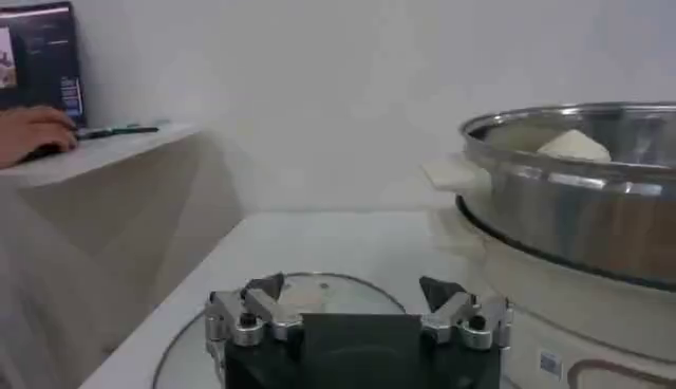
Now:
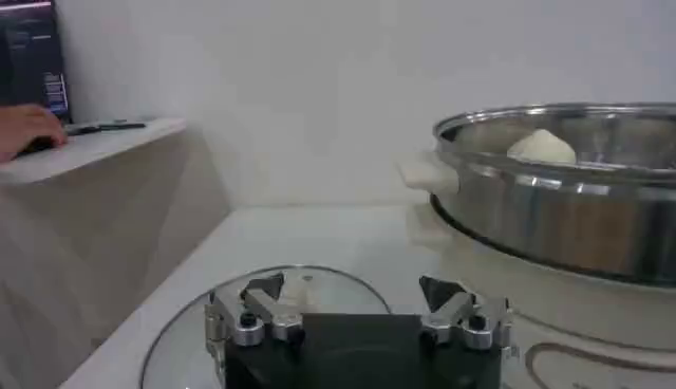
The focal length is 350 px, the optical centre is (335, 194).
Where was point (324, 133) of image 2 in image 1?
[339, 137]
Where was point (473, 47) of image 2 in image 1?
[493, 47]
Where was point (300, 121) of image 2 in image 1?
[314, 124]
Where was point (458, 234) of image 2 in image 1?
[489, 239]
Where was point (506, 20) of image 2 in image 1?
[527, 19]
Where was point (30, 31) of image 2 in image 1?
[46, 36]
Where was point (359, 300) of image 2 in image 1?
[377, 309]
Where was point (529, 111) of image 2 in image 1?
[561, 111]
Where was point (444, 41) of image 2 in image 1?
[462, 42]
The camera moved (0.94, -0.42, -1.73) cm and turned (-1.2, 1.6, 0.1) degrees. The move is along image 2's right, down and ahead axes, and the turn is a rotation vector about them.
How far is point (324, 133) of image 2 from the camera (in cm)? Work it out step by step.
Same point in image 1: (339, 137)
Lens distortion: small
Without the rotation = (339, 137) rotated by (1.2, -1.6, -0.1) degrees = (329, 129)
Parallax in x = 329 - 324 = 5 px, too small to triangulate
Depth ≈ 72.0 cm
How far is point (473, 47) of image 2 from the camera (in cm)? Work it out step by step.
Same point in image 1: (493, 47)
Lens distortion: small
Without the rotation = (493, 47) rotated by (1.2, -1.6, -0.1) degrees = (482, 40)
Parallax in x = 482 - 473 = 9 px, too small to triangulate
Depth ≈ 61.9 cm
